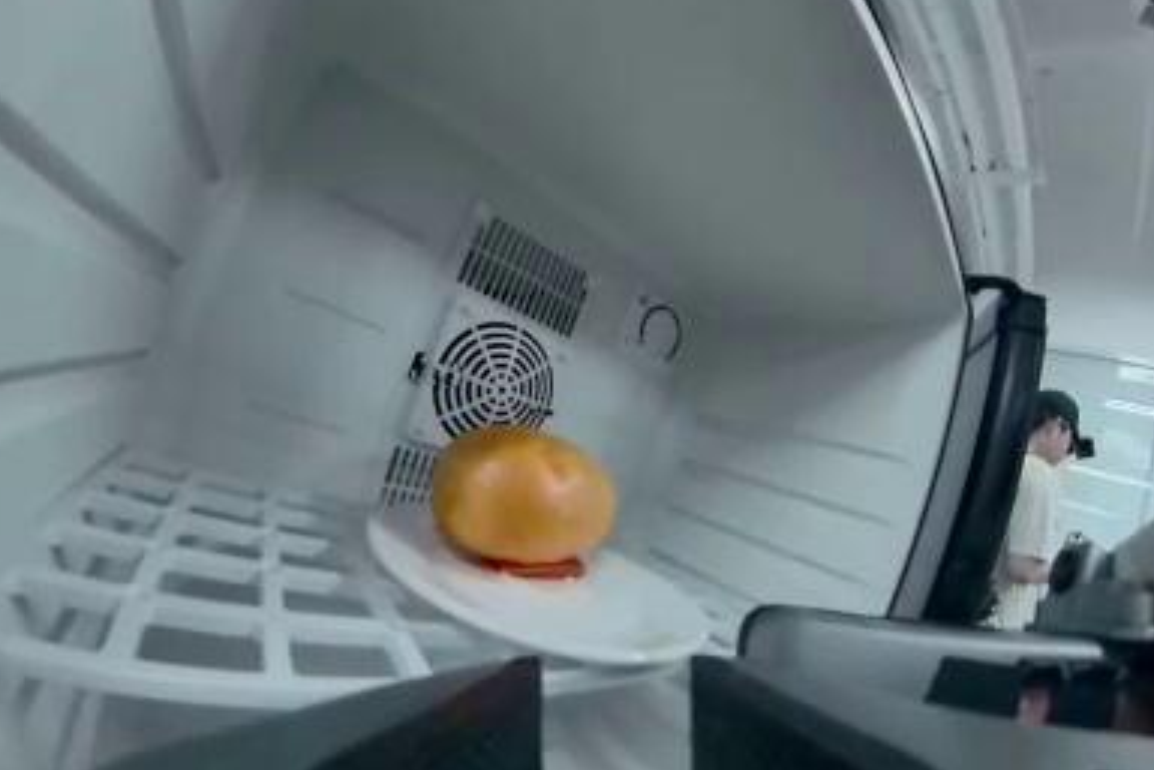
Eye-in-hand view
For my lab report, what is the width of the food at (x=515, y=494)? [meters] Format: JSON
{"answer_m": 0.076}
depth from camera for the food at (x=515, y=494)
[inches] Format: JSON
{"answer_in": 6.6}
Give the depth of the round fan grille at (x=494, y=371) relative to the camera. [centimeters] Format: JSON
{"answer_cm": 26.8}
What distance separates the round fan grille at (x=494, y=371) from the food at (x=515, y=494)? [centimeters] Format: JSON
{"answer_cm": 12.4}
